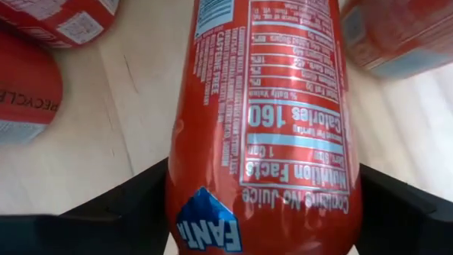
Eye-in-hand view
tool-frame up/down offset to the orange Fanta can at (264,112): 33 millimeters up
